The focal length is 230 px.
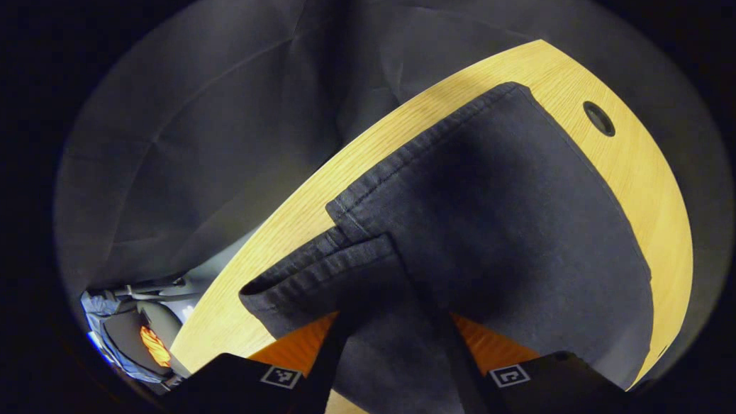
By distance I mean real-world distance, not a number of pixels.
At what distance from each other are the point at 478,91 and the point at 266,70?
0.383 m

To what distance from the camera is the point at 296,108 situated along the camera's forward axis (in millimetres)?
478

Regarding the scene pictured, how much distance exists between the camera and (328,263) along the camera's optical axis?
5.51 inches

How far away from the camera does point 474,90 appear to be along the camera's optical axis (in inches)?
6.28

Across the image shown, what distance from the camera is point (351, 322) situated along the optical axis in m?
0.133

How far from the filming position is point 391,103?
25.26 inches

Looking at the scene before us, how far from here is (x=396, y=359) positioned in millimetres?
123

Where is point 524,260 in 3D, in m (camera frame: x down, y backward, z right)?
(0.042, -0.127, 0.109)

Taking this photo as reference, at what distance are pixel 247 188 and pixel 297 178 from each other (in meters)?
0.190

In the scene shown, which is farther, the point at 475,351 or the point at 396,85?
the point at 396,85

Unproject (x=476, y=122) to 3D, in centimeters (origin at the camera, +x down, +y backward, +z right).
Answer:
(-7.5, -14.8, 8.0)

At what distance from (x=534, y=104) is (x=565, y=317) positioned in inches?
8.56

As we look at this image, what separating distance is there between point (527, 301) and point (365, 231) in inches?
5.24

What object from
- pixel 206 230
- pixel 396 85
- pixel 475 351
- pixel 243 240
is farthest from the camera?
pixel 243 240

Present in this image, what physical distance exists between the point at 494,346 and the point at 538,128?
18.9 centimetres

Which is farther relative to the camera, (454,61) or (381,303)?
(454,61)

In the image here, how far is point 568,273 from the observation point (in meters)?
0.119

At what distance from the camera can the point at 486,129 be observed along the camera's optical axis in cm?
14.6

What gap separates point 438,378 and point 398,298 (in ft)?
0.271

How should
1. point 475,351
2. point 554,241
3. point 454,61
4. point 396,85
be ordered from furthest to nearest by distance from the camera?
point 396,85 > point 454,61 > point 554,241 > point 475,351

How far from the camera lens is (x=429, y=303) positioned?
131mm

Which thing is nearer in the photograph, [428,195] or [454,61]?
[428,195]

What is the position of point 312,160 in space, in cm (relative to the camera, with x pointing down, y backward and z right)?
(-18.0, -74.3, -19.1)
